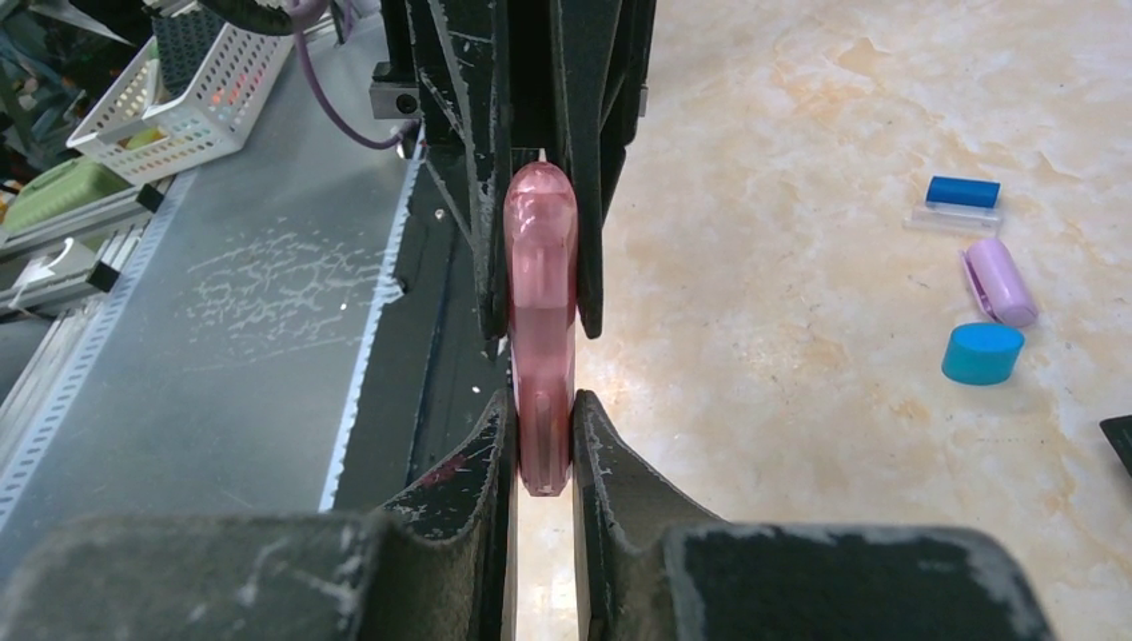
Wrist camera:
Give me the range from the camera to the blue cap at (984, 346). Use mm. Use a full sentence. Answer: The distance between the lens and the blue cap at (984, 346) is 241 mm.
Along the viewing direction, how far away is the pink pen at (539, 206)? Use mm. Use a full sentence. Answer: The distance from the camera to the pink pen at (539, 206) is 96 mm.
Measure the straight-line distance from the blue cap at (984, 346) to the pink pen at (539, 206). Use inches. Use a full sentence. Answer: Between the blue cap at (984, 346) and the pink pen at (539, 206), the distance is 9.2 in.
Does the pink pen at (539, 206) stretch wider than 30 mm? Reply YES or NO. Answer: NO.
